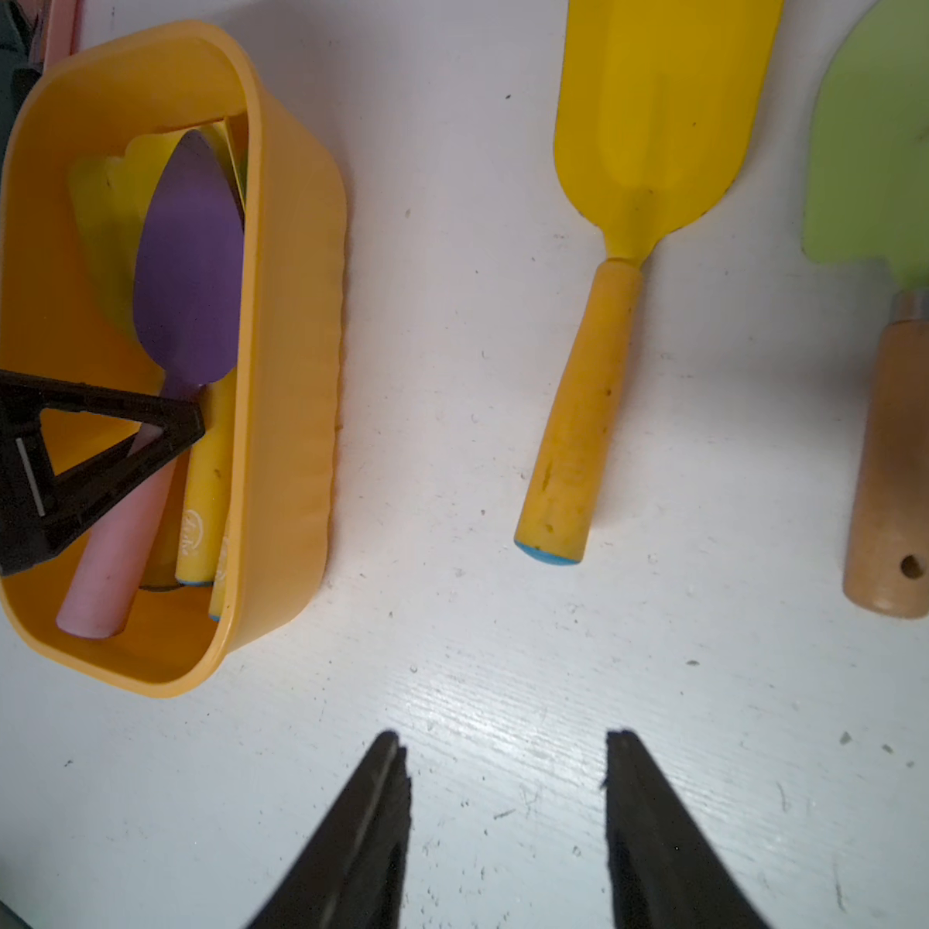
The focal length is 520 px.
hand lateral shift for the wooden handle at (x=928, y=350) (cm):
right by 11.9
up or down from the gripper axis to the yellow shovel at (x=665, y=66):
up
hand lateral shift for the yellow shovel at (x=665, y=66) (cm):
right by 5.7
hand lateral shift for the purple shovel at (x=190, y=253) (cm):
left by 13.5
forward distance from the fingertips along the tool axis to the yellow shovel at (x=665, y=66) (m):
0.158
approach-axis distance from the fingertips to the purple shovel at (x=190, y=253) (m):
0.176
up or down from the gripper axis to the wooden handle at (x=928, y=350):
up
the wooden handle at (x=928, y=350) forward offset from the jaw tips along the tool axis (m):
0.081
